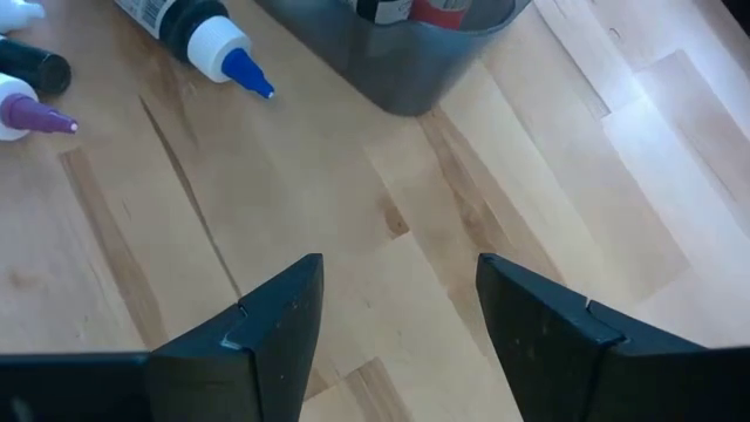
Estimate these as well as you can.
What side-to-side motion aligns the claw with the bottle at (x=189, y=24) (inches)?

3.6 left

Along the approach direction, how far must the gripper still advance to reach the bottle at (x=189, y=24) (inches)? Leave out the unit.

3.5

